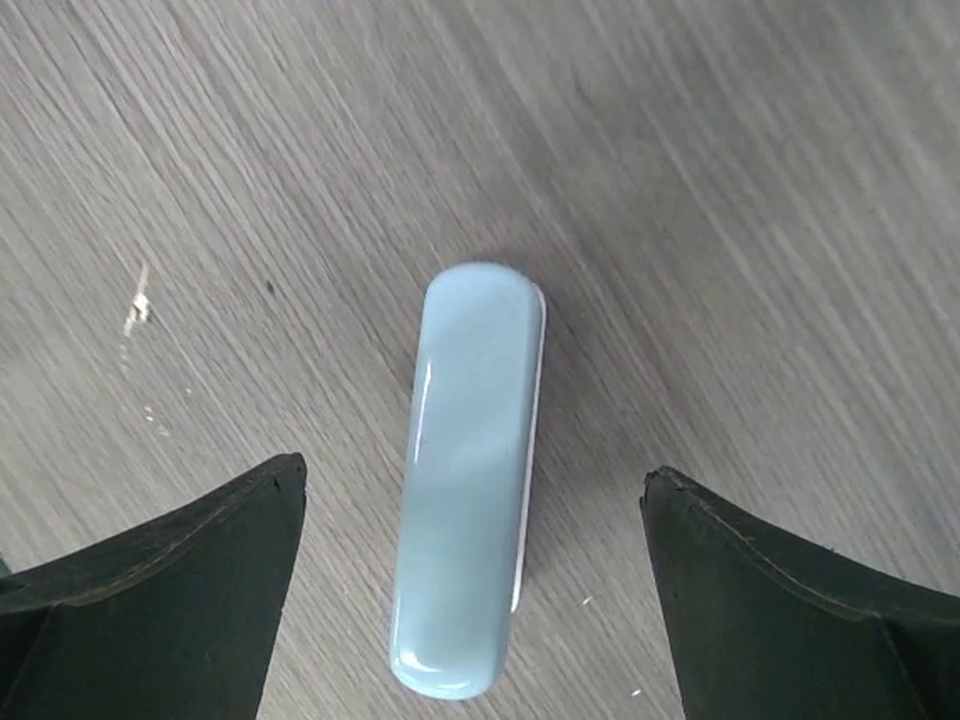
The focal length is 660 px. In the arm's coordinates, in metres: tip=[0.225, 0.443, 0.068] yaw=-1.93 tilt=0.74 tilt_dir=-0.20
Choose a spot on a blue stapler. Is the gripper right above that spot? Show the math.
Blue stapler: at (483, 317)
Where the gripper would land: (472, 472)
Error right in the image ≈ 0.002 m
Error up in the image ≈ 0.036 m
Image right, in the arm's axes = (cos(yaw), sin(yaw)) = (cos(-1.93), sin(-1.93)) = (-0.352, -0.936)
Image up, in the arm's axes = (-sin(yaw), cos(yaw)) = (0.936, -0.352)
Move = error right × image right + error up × image up = 0.002 × (-0.352, -0.936) + 0.036 × (0.936, -0.352) = (0.033, -0.015) m
Target = tip + move = (0.225, 0.443) + (0.033, -0.015) = (0.258, 0.428) m
Distance to move = √(0.033² + (-0.015)²) = 0.036 m
Lined up (within 0.02 m)? 0.036 ≥ 0.02, so no
